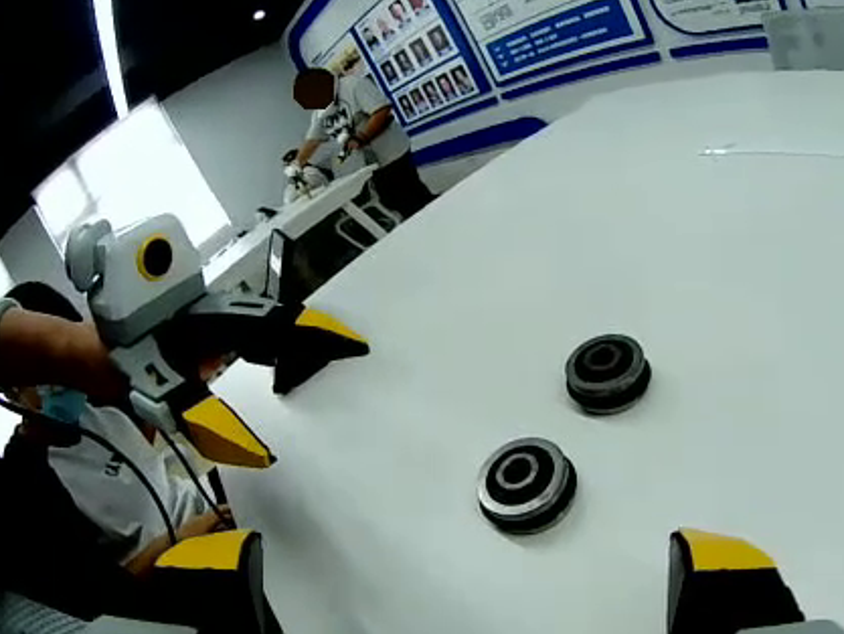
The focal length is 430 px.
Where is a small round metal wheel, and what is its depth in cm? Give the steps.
Position in the image: (527, 483)
Endpoints: (490, 521), (559, 452)
Apparent size = √((559 - 490)² + (521 - 452)²) = 98 px
Physical size ≈ 4.1 cm
Depth = focal length × physical size / apparent size = 430 × 4.1 / 98 = 18.0 cm
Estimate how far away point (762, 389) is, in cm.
16.8
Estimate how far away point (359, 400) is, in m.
0.321
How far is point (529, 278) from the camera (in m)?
0.353
